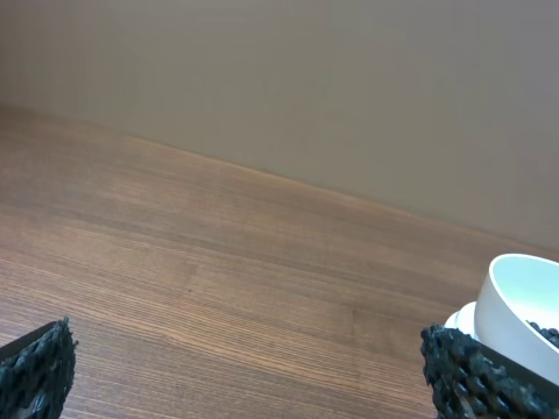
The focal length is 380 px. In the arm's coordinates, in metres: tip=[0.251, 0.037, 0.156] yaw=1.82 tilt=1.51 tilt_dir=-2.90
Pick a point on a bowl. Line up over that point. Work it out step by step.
Bowl: pixel (535, 290)
Spot straight below the gripper: below the image
Error right in the image ≈ 0.286 m
Error up in the image ≈ 0.201 m
Image right, in the arm's axes = (cos(yaw), sin(yaw)) = (cos(1.82), sin(1.82)) = (-0.247, 0.969)
Image up, in the arm's axes = (-sin(yaw), cos(yaw)) = (-0.969, -0.247)
Move = error right · image right + error up · image up = 0.286 · (-0.247, 0.969) + 0.201 · (-0.969, -0.247) = (-0.265, 0.227) m
Target = tip + move = (0.251, 0.037) + (-0.265, 0.227) = (-0.014, 0.264) m
Length of the move = √((-0.265)² + 0.227²) = 0.349 m
Lined up before moving (within 0.02 m)? 0.349 ≥ 0.02, so no
